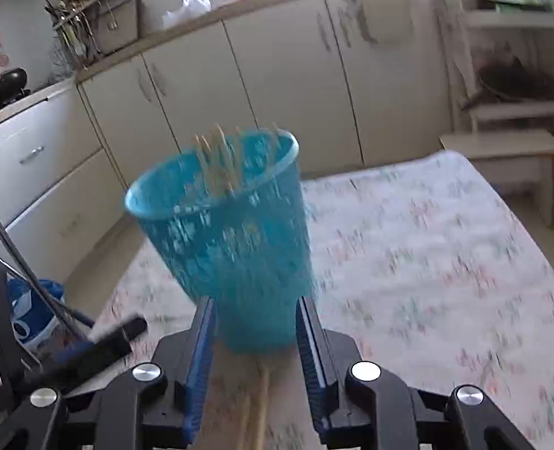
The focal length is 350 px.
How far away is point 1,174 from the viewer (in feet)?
3.023

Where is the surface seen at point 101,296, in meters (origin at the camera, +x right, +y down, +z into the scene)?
(-0.664, 0.276, 1.171)

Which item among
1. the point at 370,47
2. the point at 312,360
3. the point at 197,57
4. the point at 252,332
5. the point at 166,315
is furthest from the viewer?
the point at 197,57

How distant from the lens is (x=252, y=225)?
213 millimetres

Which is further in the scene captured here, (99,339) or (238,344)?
(238,344)

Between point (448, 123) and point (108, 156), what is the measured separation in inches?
58.23

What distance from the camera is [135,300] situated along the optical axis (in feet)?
1.278

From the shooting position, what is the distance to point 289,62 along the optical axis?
44.16 inches

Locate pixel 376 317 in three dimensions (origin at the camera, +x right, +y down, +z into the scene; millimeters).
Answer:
(88, 81, 287)

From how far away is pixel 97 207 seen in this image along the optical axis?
1.400 meters

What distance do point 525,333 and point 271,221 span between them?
223 millimetres

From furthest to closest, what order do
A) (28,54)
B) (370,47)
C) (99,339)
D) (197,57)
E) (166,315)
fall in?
(28,54), (197,57), (370,47), (166,315), (99,339)

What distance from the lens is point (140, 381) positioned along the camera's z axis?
0.073 meters

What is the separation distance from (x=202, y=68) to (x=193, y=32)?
0.490 feet

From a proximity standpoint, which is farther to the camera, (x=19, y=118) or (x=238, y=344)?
(x=19, y=118)

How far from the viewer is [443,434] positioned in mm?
65

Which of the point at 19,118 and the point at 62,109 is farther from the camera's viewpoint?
the point at 62,109

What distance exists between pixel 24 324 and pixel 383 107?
1284 millimetres

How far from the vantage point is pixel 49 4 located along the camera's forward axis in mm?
1399

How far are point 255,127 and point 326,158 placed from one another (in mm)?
302

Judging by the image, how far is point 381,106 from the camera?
114.7 cm

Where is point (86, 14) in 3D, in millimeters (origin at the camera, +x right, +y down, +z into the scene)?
(-1057, -1197, 1459)

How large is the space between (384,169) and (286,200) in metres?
0.313
